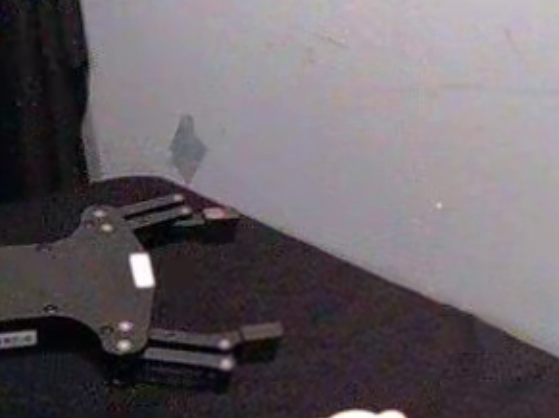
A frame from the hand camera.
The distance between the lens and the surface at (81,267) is 334 millimetres.
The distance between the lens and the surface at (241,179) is 750 millimetres.
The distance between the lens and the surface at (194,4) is 736 millimetres.
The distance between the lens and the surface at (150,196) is 799 millimetres.
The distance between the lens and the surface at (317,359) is 510 millimetres.
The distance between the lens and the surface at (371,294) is 591 millimetres.
